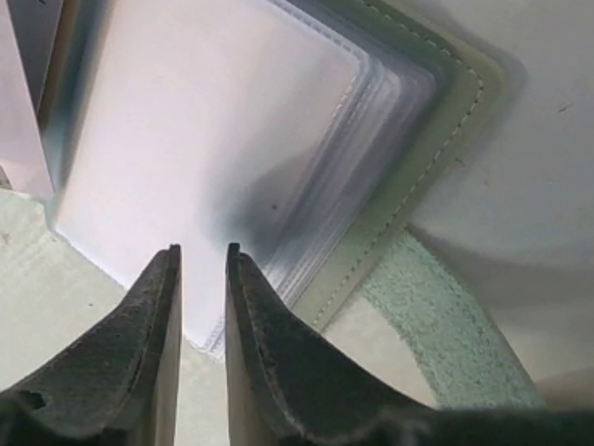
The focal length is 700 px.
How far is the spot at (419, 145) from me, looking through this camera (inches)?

5.4 inches

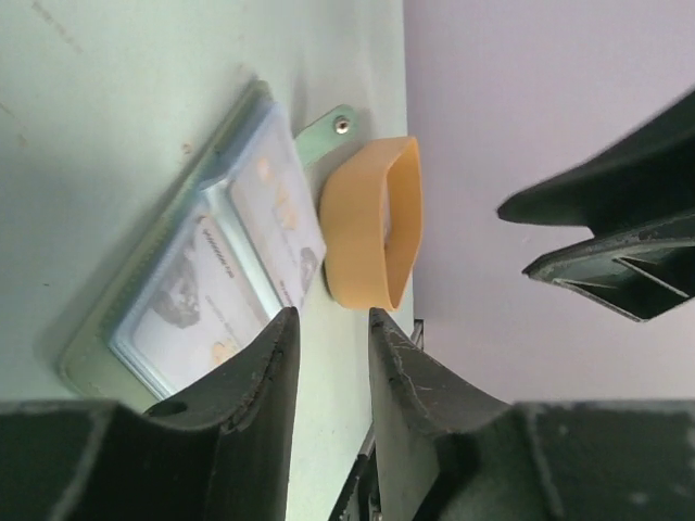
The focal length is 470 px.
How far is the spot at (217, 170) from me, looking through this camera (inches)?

6.9 inches

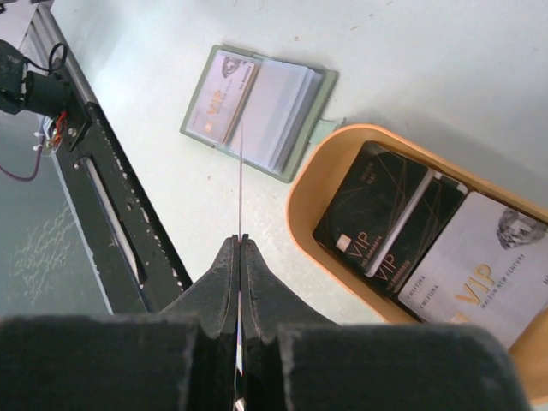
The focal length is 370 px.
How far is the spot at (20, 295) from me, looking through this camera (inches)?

24.0 inches

